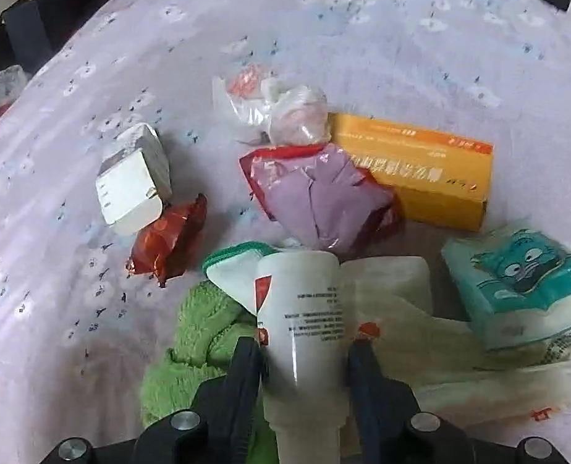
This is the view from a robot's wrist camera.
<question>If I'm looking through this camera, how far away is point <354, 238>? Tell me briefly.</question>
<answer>About 0.170 m from the camera.</answer>
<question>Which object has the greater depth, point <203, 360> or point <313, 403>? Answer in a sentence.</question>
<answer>Point <203, 360> is further away.</answer>
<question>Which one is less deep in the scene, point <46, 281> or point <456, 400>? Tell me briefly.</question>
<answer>Closer: point <456, 400></answer>
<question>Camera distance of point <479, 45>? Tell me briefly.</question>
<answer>0.254 m.</answer>
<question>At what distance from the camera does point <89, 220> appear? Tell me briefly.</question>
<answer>0.274 m or so.</answer>
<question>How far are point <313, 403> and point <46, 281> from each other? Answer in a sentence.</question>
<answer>It comes to 0.254 m.</answer>
